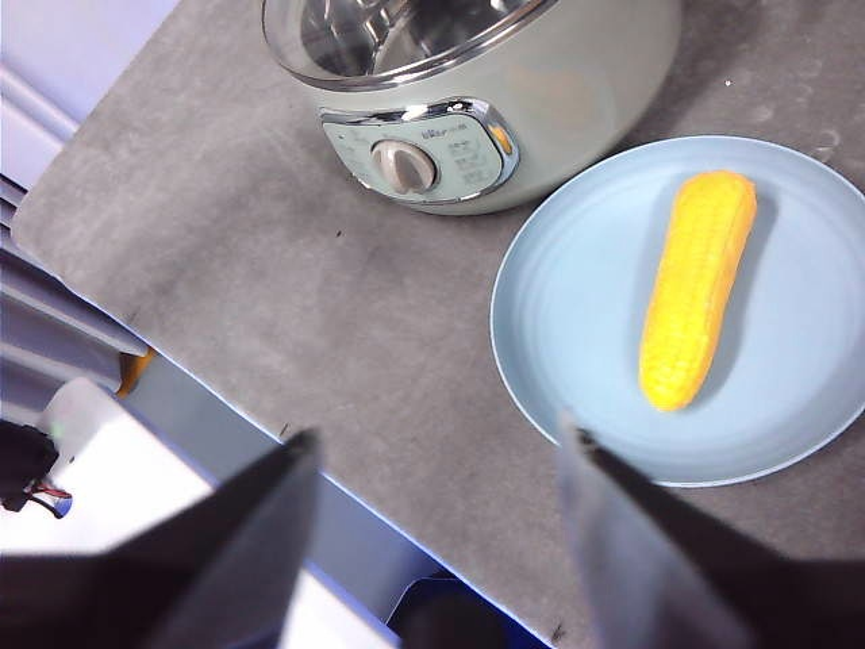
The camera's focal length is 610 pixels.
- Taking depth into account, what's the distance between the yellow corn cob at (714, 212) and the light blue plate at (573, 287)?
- 8.9cm
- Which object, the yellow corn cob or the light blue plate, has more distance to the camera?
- the light blue plate
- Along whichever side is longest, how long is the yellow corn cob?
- 12.9cm
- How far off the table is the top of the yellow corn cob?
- 4.0cm
